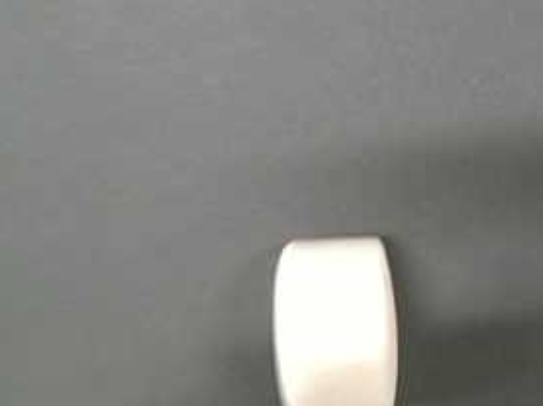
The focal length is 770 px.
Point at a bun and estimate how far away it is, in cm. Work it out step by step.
Position in the image: (337, 333)
Edge pixels: (273, 336), (396, 336)
Size in the image = 396 - 273 = 123 px
Actual size ~ 3.7 cm
Depth = focal length * actual size / size in the image = 770 * 3.7 / 123 = 23.2 cm
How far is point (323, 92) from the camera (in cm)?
25.6
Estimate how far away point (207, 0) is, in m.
0.25
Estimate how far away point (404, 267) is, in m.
0.27
